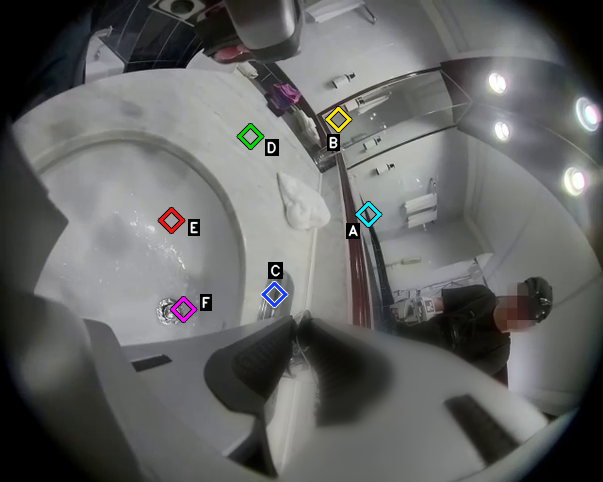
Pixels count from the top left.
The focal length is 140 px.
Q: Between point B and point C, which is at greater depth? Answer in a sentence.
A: Between point B and point C, the more distant from the lens is point B.
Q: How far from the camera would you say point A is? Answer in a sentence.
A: The depth of point A is 1.466 metres.
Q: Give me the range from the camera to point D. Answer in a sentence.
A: The estimated depth of point D from the camera is 0.293 metres.
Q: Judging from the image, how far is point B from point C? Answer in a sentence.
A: The real-world distance between point B and point C is approximately 1.772 metres.
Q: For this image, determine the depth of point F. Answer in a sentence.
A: The distance between the lens and point F is 0.119 metres.
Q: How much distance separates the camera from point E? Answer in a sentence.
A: Judging by eye, point E is 0.131 metres from the camera.
